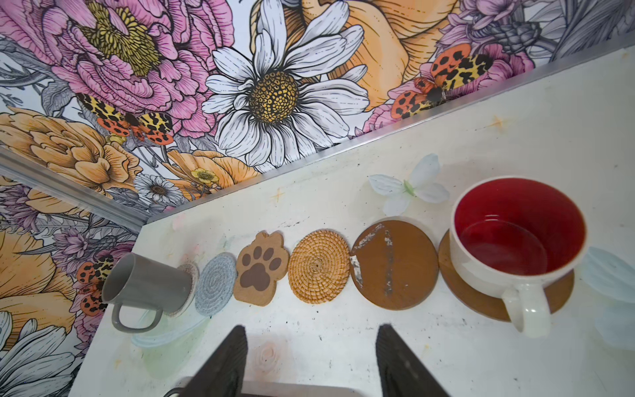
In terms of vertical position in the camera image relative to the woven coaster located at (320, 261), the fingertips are further down.
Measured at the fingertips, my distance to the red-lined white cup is 25.3 centimetres.
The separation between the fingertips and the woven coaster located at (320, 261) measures 25.1 centimetres.
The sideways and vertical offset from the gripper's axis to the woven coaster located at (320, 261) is 1.9 centimetres right and 13.3 centimetres down.
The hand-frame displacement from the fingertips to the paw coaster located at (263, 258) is 8.2 centimetres left, 16.5 centimetres down and 25.9 centimetres forward.
